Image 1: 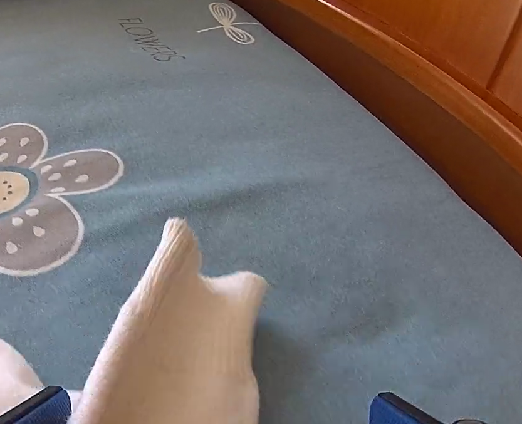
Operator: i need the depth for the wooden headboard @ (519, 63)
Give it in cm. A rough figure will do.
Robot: 29 centimetres.
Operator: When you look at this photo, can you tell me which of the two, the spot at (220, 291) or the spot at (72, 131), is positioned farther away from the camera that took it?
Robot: The spot at (72, 131).
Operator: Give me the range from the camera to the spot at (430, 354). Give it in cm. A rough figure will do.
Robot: 21 centimetres.
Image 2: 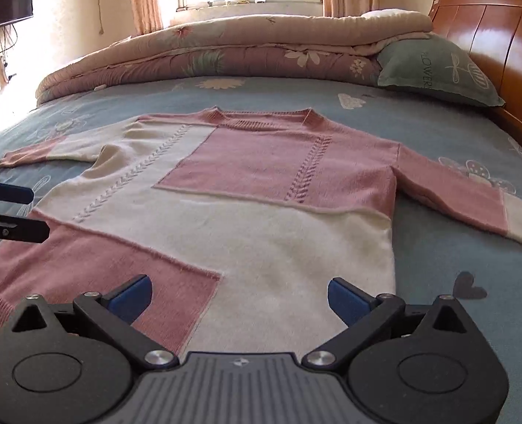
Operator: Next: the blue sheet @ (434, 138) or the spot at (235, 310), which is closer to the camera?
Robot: The spot at (235, 310).
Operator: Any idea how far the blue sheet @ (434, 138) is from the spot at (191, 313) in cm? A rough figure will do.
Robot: 53 centimetres.
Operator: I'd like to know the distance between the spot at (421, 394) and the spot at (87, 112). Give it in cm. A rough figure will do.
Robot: 88 centimetres.
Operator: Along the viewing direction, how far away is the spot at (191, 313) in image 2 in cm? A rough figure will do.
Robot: 19 centimetres.
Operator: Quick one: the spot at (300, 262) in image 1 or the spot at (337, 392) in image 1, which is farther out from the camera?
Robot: The spot at (300, 262) in image 1.
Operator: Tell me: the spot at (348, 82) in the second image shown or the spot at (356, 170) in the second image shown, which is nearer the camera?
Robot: The spot at (356, 170) in the second image shown.
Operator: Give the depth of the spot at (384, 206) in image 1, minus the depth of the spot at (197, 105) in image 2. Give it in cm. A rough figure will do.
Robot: -28 centimetres.
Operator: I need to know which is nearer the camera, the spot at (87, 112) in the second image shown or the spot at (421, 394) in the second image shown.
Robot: The spot at (421, 394) in the second image shown.
